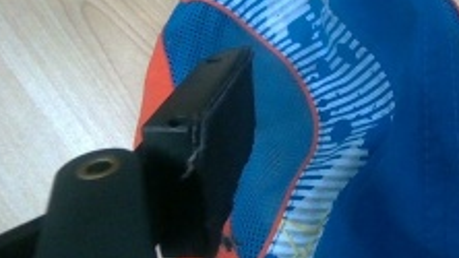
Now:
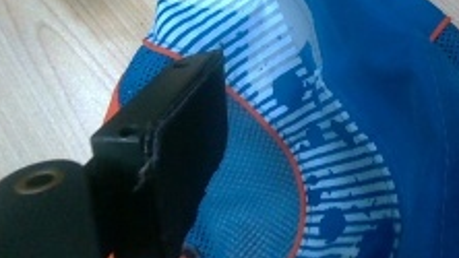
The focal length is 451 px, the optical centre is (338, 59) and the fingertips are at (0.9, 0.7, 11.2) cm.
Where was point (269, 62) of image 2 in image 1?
[284, 10]
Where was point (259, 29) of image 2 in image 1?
out of view
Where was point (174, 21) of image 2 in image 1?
out of view
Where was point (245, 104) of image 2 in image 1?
[266, 43]
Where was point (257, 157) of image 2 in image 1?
[275, 87]
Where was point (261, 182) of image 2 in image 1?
[280, 108]
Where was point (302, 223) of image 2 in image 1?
[316, 135]
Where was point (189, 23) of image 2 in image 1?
out of view
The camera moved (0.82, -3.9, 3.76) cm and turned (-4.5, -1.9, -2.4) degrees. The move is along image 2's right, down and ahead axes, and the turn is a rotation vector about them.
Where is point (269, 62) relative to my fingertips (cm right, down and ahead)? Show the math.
Same point in image 1: (284, 10)
Lens distortion: small
With the camera's turn undone = (284, 10) rotated by (4.5, 1.9, 2.4) degrees = (301, -28)
Shift in y = -28 - 62 = -90 px
Pixels from centre = -28 - 59 = -87 px
Depth = (focal length × move down - pixels from centre × move ahead) / shift = (451 × (-3.9) - (-87) × 3.76) / (-90) = (-1758.9 - (-327.12)) / (-90) = -1431.78 / (-90) = 15.9 cm
Right of the camera = (x - centre x) × depth / focal length = (269 - 338) × 15.9 / 451 = -2.4 cm
Down from the camera = (y - centre y) × depth / focal length = (62 - 59) × 15.9 / 451 = 0.1 cm
From the fingertips = (right, down, depth) - fingertips = (-2.4, 0.1, 15.9) - (0.9, 0.7, 11.2) = (-3.3, -0.6, 4.7) cm
Between the fingers? no
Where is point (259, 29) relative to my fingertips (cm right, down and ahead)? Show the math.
Same point in image 1: out of view, so can't triangulate
Depth by eye ≈ 15.5 cm
Right of the camera = (x - centre x) × depth / focal length = (259 - 338) × 15.5 / 451 = -2.7 cm
Down from the camera = (y - centre y) × depth / focal length = (29 - 59) × 15.5 / 451 = -1.0 cm
From the fingertips = (right, down, depth) - fingertips = (-2.7, -1.0, 15.5) - (0.9, 0.7, 11.2) = (-3.6, -1.7, 4.3) cm
Between the fingers? no
